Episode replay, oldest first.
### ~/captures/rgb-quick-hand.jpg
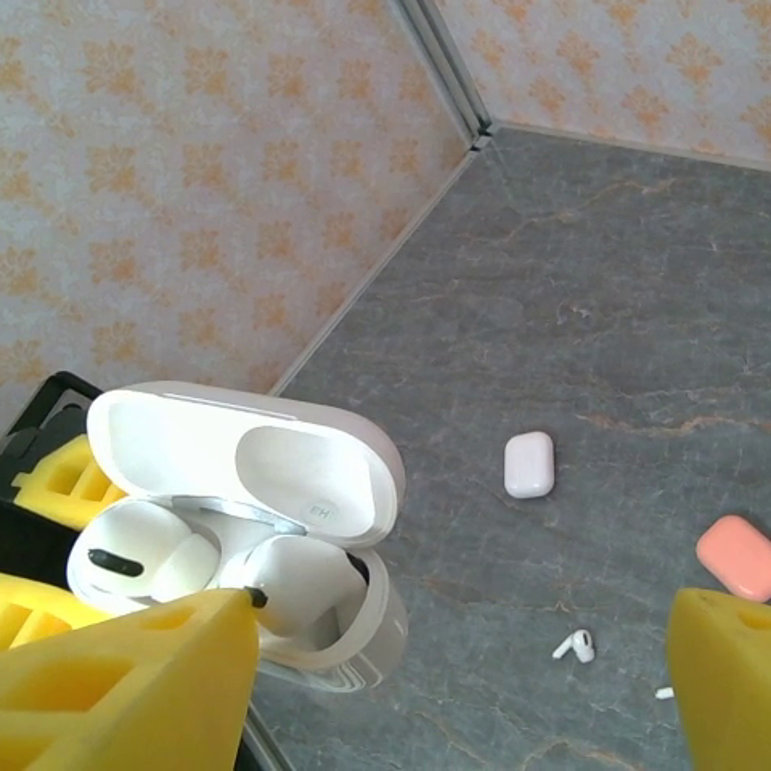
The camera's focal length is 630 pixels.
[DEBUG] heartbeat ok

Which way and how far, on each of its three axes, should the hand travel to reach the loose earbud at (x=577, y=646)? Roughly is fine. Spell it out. Right eighty-six millimetres, then down three hundred six millimetres, then forward two hundred sixty millimetres.
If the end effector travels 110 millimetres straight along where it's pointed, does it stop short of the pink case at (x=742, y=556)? Yes.
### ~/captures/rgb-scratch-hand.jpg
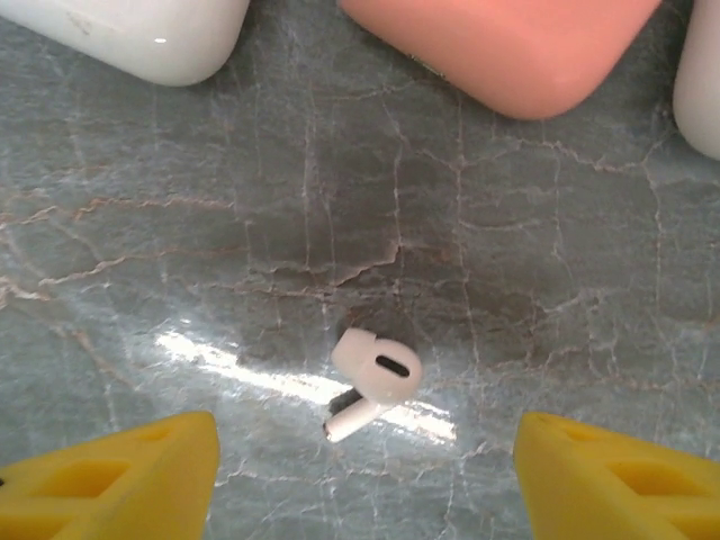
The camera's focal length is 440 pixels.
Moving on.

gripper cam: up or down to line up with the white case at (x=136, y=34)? Up.
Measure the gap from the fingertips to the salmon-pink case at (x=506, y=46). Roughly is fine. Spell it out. Eighty millimetres.
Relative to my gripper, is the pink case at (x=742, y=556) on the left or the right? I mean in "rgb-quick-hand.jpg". Right.
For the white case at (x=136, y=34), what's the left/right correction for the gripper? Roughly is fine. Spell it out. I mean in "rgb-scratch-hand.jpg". Left forty-three millimetres.
